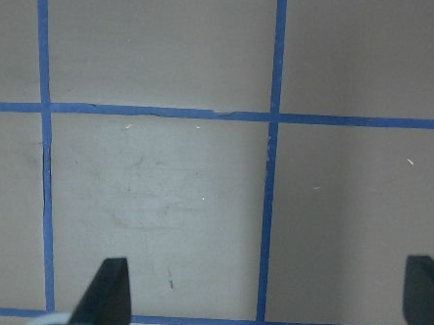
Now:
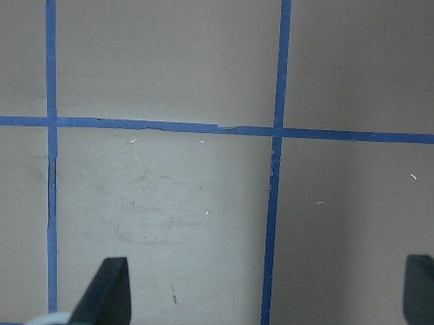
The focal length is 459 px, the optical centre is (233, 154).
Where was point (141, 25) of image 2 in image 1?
[135, 9]
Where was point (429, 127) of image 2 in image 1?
[426, 112]
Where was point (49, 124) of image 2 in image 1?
[43, 110]
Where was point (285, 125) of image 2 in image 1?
[281, 111]
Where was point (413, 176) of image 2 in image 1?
[410, 161]
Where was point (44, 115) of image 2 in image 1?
[38, 100]
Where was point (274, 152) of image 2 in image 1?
[271, 137]
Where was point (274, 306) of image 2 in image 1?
[271, 291]
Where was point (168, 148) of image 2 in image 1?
[163, 134]
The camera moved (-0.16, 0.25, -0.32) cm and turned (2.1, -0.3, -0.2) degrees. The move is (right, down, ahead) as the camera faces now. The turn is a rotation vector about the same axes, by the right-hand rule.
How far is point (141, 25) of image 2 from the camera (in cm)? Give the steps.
Match in image 1: (135, 9)
Lens distortion: small
Without the rotation = (135, 9) rotated by (-2.1, 0.3, 0.2) degrees = (139, 27)
Disparity in x = 139 − 141 = -2 px, too small to triangulate
Estimated depth ≈ 47.1 cm
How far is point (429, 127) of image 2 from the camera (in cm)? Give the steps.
Match in image 1: (426, 112)
Lens distortion: small
Without the rotation = (426, 112) rotated by (-2.1, 0.3, 0.2) degrees = (428, 130)
Disparity in y = 130 − 127 = 3 px, too small to triangulate
Estimated depth ≈ 48.1 cm
